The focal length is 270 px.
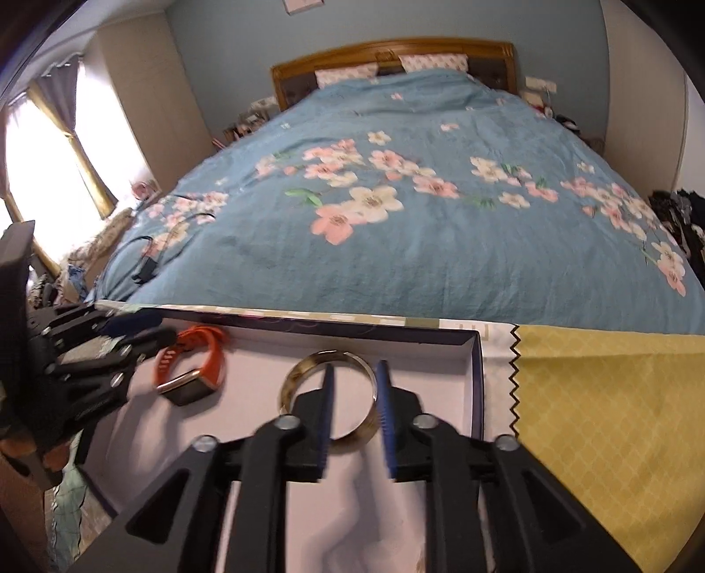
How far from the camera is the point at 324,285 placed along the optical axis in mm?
345

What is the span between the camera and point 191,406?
0.558ft

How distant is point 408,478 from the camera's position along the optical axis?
2.57 inches

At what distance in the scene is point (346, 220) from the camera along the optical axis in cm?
38.0

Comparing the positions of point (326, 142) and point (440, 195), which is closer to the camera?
point (440, 195)

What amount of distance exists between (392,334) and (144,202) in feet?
8.386

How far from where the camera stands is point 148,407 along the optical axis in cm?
17.5

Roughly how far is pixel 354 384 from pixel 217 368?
0.331ft

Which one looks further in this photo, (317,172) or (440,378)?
(317,172)

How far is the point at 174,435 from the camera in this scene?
15.6 cm

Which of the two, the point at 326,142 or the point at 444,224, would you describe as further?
the point at 326,142

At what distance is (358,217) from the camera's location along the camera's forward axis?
15.10 inches

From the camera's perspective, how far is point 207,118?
1951mm

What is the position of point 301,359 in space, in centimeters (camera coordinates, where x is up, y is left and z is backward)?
(-3.7, 3.6, -17.8)

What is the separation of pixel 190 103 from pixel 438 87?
2.298m

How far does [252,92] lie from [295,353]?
2588 mm

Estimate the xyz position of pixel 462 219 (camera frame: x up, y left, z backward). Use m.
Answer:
(0.125, -0.158, -0.360)

